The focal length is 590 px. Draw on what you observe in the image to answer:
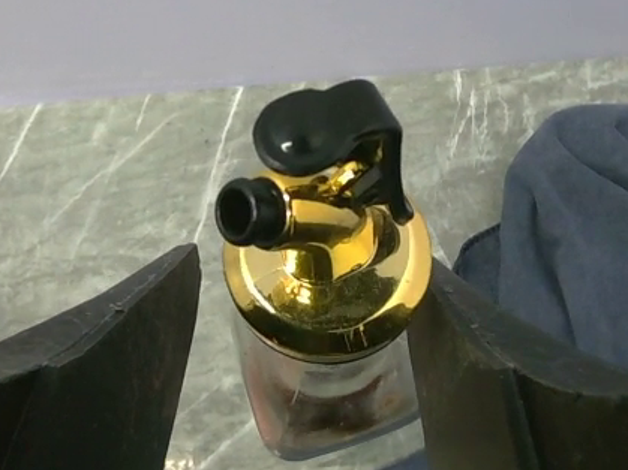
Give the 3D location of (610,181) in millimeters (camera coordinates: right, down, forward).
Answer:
(183, -33, 359)

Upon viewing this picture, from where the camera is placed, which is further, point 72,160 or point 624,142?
point 72,160

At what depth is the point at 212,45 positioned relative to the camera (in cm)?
39.0

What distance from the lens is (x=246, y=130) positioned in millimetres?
416

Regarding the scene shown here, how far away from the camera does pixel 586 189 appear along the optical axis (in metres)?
0.36

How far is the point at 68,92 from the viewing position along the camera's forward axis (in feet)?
1.40

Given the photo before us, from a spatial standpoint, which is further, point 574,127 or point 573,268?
point 574,127

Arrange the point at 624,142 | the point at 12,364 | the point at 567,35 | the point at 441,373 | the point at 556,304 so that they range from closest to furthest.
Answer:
the point at 12,364 → the point at 441,373 → the point at 556,304 → the point at 624,142 → the point at 567,35

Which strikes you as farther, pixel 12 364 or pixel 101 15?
pixel 101 15

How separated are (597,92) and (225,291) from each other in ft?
0.98

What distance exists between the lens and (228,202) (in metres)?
0.08

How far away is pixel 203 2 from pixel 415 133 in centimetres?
16.8

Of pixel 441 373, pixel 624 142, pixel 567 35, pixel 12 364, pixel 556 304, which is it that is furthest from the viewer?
pixel 567 35

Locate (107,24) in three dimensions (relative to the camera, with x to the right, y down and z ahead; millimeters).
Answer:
(-132, -134, 365)

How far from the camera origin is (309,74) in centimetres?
42.5

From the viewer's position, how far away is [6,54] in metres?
0.39

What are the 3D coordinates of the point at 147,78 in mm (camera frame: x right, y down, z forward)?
(-119, -112, 415)

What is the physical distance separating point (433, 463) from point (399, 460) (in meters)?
0.24

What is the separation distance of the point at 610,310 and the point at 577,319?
0.88 inches

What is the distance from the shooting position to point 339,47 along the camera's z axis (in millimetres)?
401

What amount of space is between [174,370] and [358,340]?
0.05m

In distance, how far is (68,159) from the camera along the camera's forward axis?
0.41 m

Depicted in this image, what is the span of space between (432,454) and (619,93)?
0.39 m
